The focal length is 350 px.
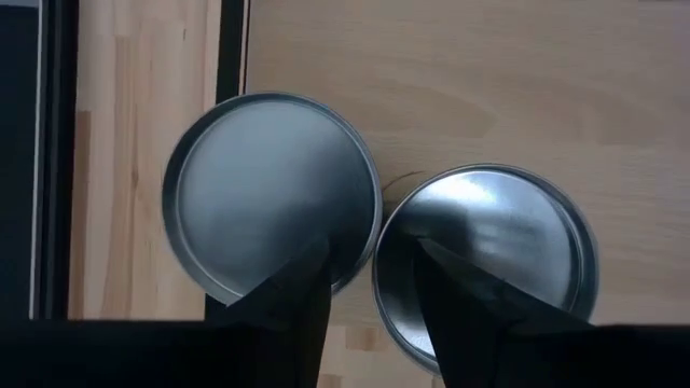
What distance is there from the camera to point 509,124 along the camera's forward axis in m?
0.19

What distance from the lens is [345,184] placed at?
0.10 m

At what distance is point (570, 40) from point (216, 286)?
0.21 meters

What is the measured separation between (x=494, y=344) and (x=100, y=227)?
0.41 m

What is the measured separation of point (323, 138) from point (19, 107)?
39.6cm

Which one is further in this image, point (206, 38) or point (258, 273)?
point (206, 38)

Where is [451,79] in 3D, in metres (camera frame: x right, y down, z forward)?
(0.058, -0.066, 0.193)

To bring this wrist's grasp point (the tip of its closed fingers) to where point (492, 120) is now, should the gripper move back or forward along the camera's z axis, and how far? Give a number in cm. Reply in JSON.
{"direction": "forward", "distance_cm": 8.4}

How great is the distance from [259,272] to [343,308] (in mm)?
108

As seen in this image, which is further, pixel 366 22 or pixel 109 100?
pixel 109 100

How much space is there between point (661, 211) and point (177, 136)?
0.39m

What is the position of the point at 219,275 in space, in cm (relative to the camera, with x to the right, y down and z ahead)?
(-3.9, 2.4, 10.7)

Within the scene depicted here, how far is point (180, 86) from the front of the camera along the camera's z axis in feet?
1.13

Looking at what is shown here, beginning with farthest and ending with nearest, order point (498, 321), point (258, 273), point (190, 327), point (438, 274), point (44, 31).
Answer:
1. point (44, 31)
2. point (258, 273)
3. point (438, 274)
4. point (498, 321)
5. point (190, 327)

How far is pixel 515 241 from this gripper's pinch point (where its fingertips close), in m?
0.05

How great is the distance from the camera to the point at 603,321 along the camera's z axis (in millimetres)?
200

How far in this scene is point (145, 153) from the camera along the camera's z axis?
0.35m

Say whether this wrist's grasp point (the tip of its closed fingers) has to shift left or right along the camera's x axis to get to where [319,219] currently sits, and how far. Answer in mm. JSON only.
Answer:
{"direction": "left", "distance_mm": 18}

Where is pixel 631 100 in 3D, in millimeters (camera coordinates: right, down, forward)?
(157, -53, 191)

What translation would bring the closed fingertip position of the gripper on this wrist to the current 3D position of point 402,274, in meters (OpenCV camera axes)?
(0.009, 0.007, 0.010)

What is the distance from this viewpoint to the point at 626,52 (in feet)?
0.62

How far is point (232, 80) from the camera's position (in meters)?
0.17

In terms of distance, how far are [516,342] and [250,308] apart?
45 millimetres

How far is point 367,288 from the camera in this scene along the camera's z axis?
20.1 cm

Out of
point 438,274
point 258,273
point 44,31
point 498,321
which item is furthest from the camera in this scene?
point 44,31

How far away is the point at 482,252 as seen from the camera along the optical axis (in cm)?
11.7
